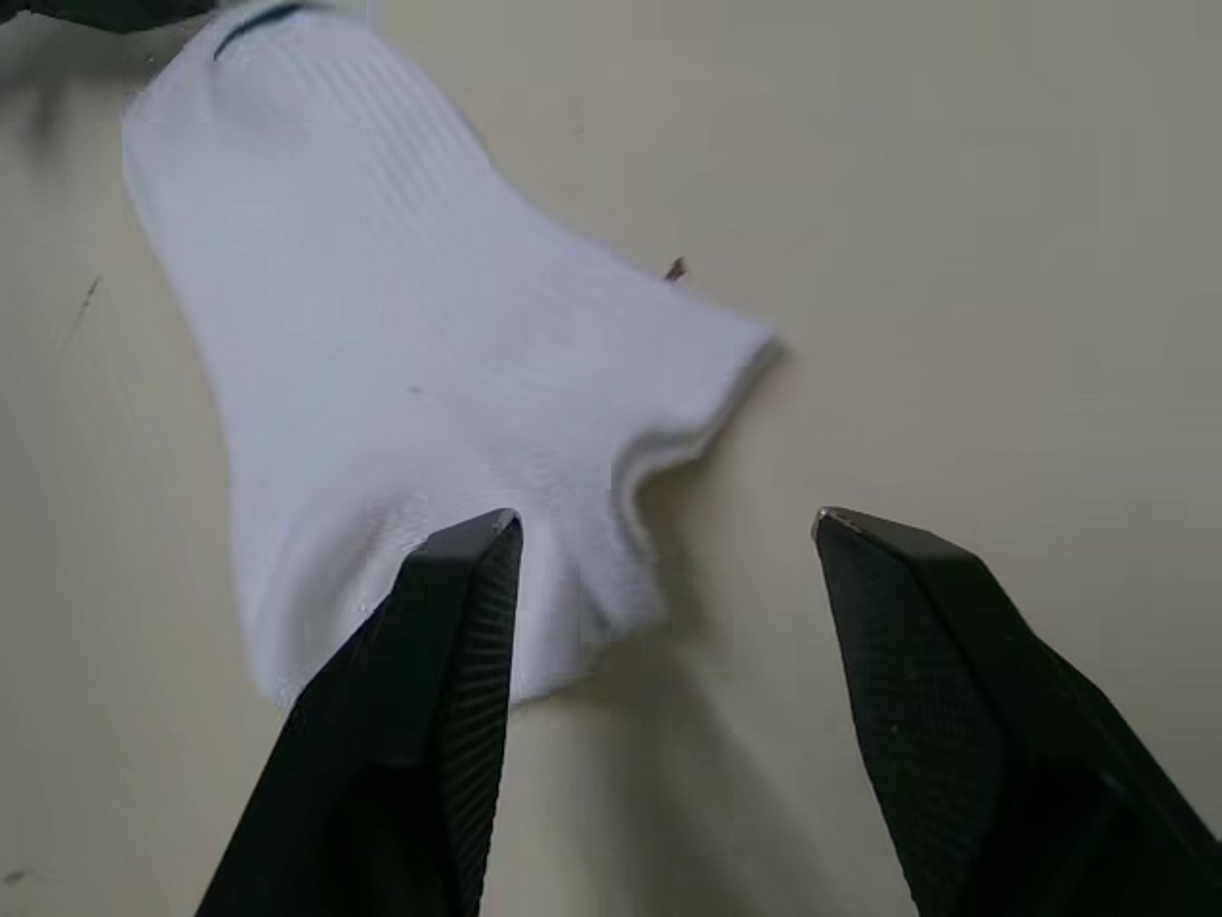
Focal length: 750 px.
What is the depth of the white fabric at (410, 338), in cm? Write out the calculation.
True size ≈ 9.1 cm
Edges: (235, 572), (519, 195)
Size in the image = √((519 - 235)² + (572 - 195)²) = 472 px
Distance = focal length · true size / size in the image = 750 · 9.1 / 472 = 14.5 cm
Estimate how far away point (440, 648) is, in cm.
6.4
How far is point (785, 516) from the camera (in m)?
0.110
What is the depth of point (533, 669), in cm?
11.1
